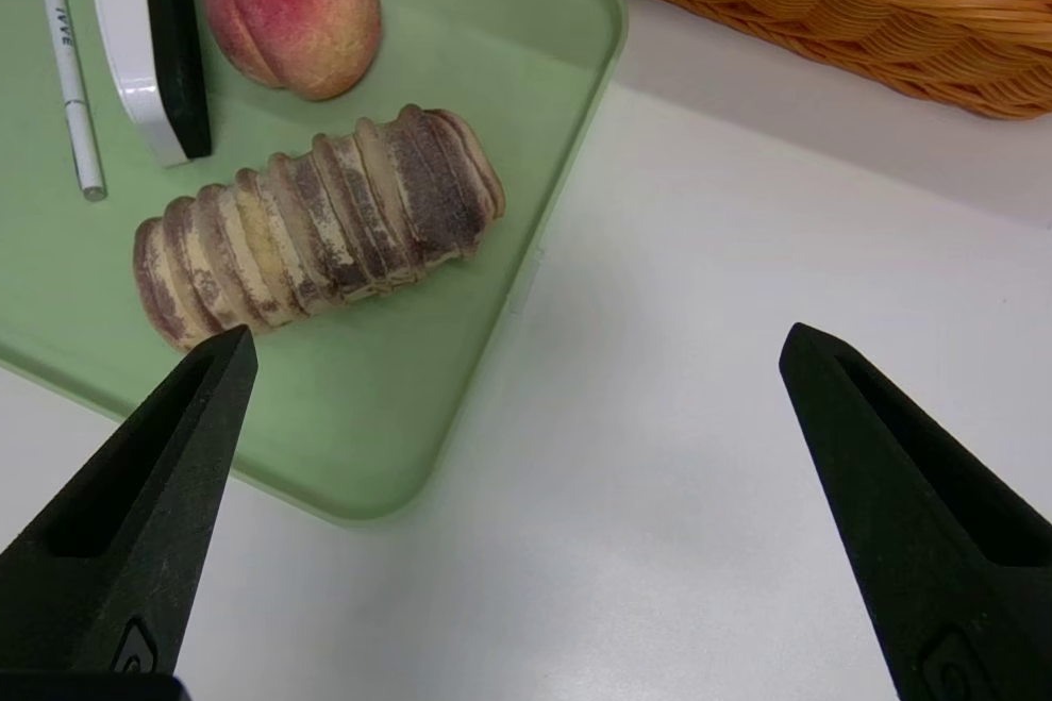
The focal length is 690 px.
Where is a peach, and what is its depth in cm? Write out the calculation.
Pixel: (297, 35)
Edge pixels: (219, 44), (377, 44)
Size in pixels = 377 − 219 = 158 px
Actual size ≈ 6.4 cm
Distance from the camera = focal length × actual size ÷ size in pixels = 690 × 6.4 ÷ 158 = 27.9 cm
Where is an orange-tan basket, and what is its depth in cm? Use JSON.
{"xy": [1016, 54], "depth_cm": 23.5}
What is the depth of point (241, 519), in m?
0.29
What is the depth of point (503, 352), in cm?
29.4
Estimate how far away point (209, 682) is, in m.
0.28
